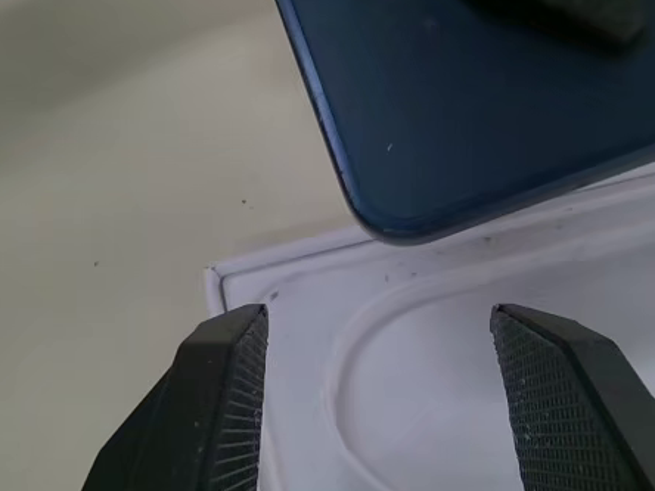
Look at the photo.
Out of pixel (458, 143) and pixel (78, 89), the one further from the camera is pixel (78, 89).
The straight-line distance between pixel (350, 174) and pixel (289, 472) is 9 cm.
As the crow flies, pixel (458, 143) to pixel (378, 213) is 2 cm.
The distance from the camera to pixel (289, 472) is 15 cm.
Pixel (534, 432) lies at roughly 8 cm from the camera.
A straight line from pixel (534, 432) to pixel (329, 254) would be 11 cm long.
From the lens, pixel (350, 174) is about 10 cm away.
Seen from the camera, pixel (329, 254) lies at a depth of 18 cm.
